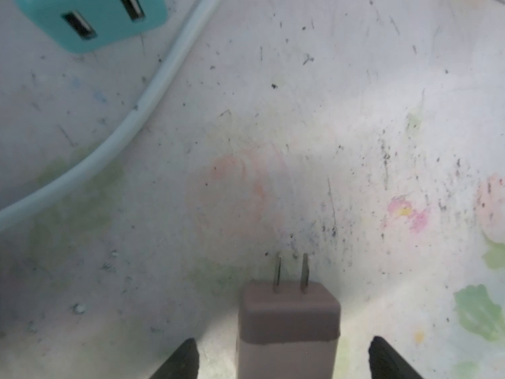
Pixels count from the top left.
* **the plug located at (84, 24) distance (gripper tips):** 125 mm
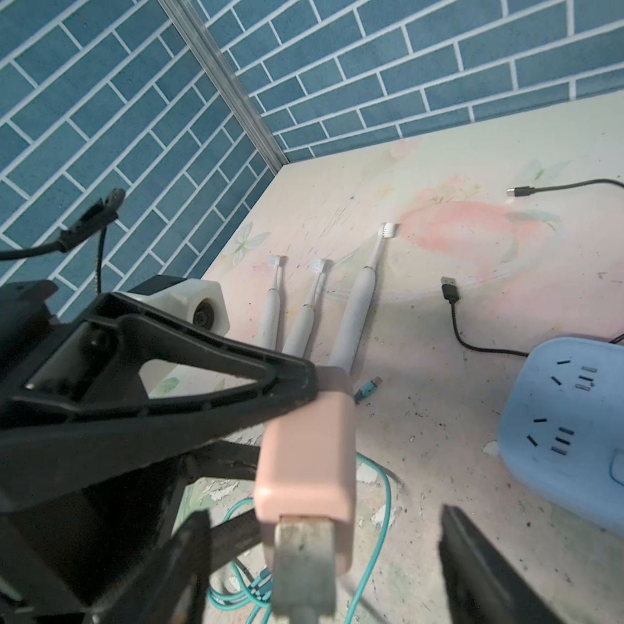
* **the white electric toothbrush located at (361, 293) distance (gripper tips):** 322 mm
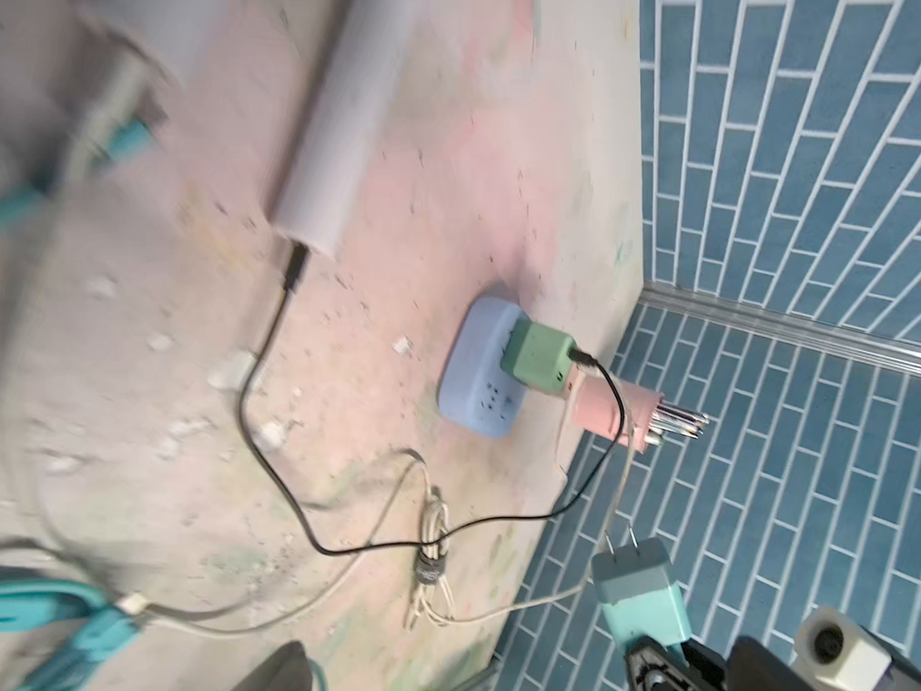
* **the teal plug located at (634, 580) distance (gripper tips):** 140 mm
